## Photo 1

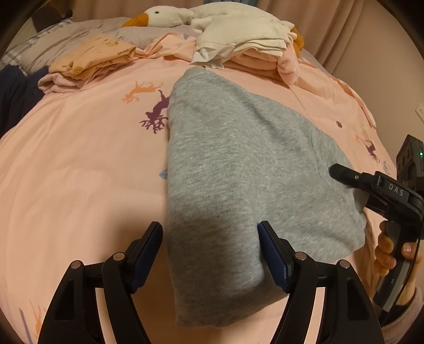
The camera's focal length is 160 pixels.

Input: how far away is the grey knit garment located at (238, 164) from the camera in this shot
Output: 11.4 cm
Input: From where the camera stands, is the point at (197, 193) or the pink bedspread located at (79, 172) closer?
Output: The point at (197, 193)
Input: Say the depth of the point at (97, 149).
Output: 15.4 cm
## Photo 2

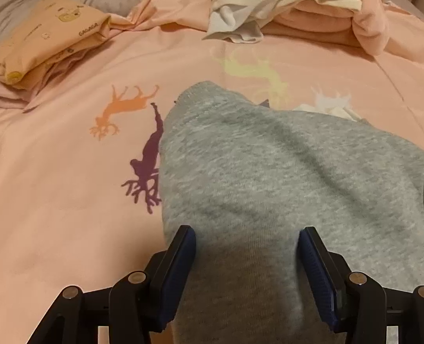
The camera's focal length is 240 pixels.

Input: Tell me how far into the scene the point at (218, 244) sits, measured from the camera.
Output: 11.1 cm
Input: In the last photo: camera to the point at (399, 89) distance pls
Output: 25.7 cm
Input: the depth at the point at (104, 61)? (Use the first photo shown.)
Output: 20.5 cm
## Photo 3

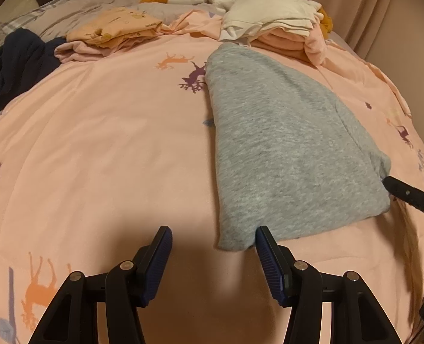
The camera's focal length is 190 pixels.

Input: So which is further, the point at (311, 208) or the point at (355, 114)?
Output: The point at (355, 114)
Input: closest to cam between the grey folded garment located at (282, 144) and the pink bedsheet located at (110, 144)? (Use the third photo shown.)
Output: The grey folded garment
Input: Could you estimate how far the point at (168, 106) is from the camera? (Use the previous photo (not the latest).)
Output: 22.4 cm
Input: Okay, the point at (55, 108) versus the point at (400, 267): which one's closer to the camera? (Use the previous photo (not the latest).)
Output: The point at (400, 267)
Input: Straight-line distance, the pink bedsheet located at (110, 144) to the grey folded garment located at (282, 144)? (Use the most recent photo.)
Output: 15.3 cm
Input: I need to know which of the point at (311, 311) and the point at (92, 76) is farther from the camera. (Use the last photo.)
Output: The point at (92, 76)
